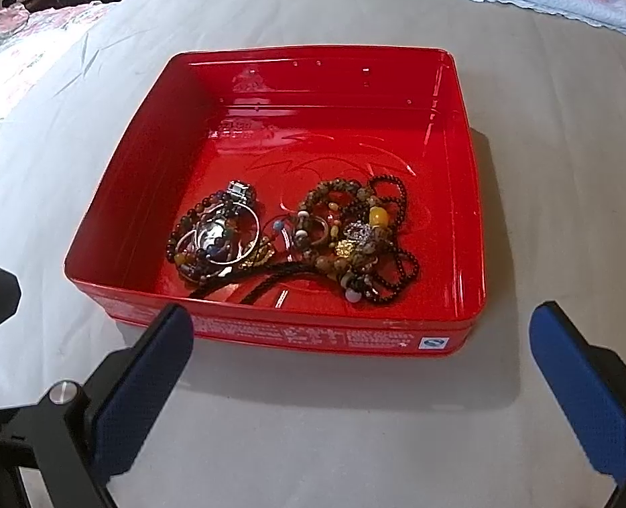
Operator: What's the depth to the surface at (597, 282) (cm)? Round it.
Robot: It's about 25cm away.
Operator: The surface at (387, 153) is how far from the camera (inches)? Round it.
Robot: Close to 13in.
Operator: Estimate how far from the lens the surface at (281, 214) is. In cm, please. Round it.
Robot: It's about 31cm away.
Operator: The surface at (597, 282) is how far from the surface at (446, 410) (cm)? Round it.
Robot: They're about 15cm apart.
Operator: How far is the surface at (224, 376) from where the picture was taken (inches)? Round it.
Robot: Somewhere near 10in.
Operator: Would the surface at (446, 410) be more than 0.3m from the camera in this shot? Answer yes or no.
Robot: No
